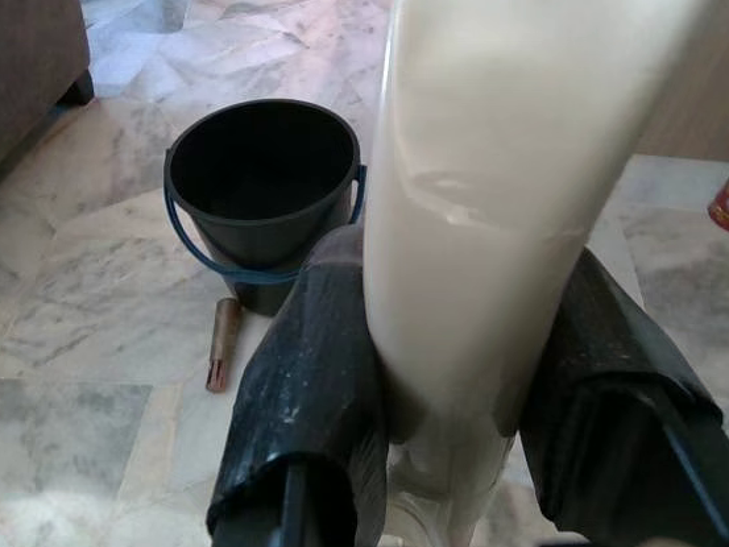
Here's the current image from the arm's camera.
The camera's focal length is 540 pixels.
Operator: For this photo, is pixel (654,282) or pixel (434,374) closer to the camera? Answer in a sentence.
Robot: Of the two, pixel (654,282) and pixel (434,374), the one nearest the camera is pixel (434,374).
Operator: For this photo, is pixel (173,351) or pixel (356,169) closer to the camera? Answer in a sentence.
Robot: Of the two, pixel (173,351) and pixel (356,169), the one nearest the camera is pixel (356,169).
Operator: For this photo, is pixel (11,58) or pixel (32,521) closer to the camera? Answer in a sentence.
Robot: Of the two, pixel (11,58) and pixel (32,521), the one nearest the camera is pixel (32,521).
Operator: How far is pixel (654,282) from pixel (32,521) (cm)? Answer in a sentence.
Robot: The distance from pixel (654,282) to pixel (32,521) is 105.3 cm.
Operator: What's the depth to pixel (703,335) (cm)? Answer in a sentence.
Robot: Measured from the camera, pixel (703,335) is 89.0 cm away.
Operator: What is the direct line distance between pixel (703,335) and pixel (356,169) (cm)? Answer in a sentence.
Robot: The straight-line distance between pixel (703,335) and pixel (356,169) is 65.3 cm.
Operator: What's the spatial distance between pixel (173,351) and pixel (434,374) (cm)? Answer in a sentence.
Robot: distance from pixel (173,351) to pixel (434,374) is roughly 90.3 cm
